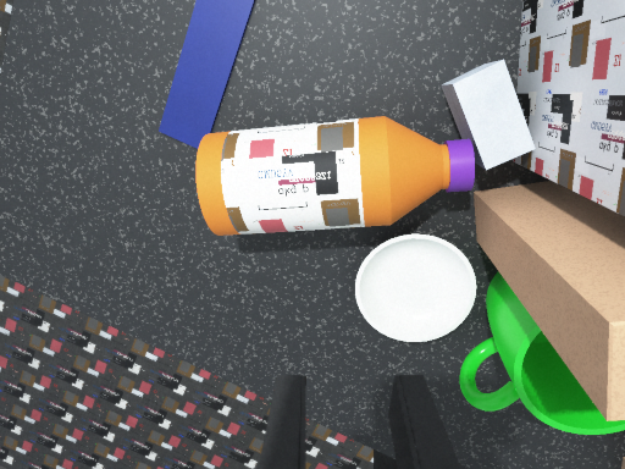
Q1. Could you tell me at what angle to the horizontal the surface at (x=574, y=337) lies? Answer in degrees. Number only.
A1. 90

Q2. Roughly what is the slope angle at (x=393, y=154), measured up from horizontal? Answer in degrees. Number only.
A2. 40

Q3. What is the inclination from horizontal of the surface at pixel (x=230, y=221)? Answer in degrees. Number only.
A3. 33

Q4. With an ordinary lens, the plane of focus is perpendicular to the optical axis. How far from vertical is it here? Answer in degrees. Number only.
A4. 70

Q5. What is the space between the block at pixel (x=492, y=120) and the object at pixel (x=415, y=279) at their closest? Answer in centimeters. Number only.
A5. 5

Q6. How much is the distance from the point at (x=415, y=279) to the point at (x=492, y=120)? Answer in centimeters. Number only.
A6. 12

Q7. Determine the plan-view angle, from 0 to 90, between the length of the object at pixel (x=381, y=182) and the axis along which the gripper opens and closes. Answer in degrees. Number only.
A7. 6

